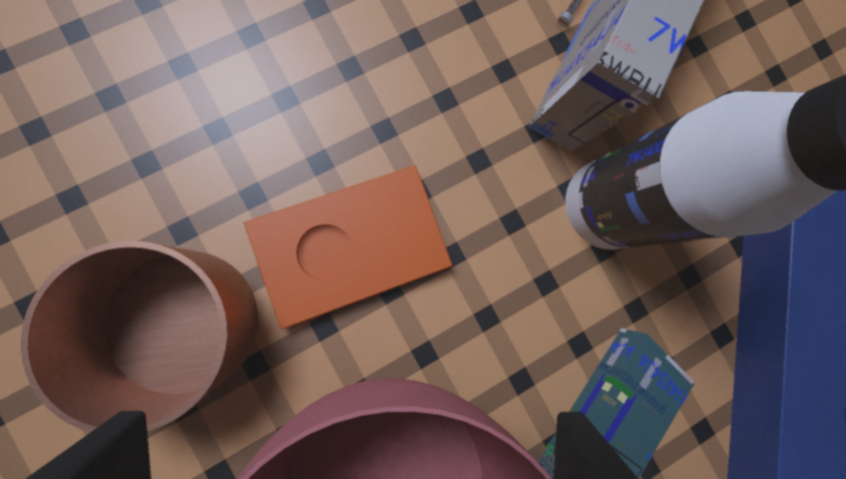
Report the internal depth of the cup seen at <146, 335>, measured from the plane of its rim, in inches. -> 2 inches
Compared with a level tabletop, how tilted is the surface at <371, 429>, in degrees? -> 0°
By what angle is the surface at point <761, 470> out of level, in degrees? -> 90°
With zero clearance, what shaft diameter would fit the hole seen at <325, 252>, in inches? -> 1 inch
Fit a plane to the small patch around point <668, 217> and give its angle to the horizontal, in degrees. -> 90°
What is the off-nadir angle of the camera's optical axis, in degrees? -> 8°
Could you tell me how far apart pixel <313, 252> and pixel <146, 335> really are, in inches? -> 3 inches
